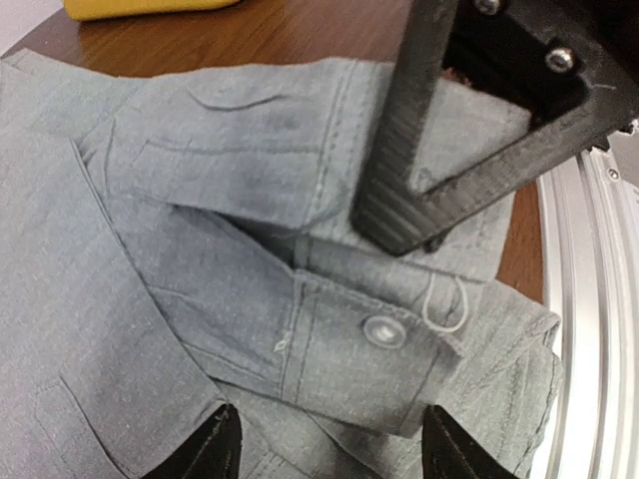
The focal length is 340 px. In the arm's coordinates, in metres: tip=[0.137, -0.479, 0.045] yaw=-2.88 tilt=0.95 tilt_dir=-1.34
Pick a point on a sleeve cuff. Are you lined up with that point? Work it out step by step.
Sleeve cuff: pixel (369, 370)
Going straight down, the gripper lands at: (328, 424)
Gap right in the picture ≈ 0.012 m
Gap up in the picture ≈ 0.017 m
Picture right, in the arm's axes = (cos(yaw), sin(yaw)) = (cos(-2.88), sin(-2.88)) = (-0.966, -0.259)
Picture up, in the arm's axes = (-sin(yaw), cos(yaw)) = (0.259, -0.966)
Move = gap right × picture right + gap up × picture up = 0.012 × (-0.966, -0.259) + 0.017 × (0.259, -0.966) = (-0.007, -0.020) m
Goal = tip + move = (0.137, -0.479) + (-0.007, -0.020) = (0.130, -0.499) m
Distance to move = √((-0.007)² + (-0.020)²) = 0.021 m
Lined up (within 0.02 m)? 0.021 ≥ 0.02, so no
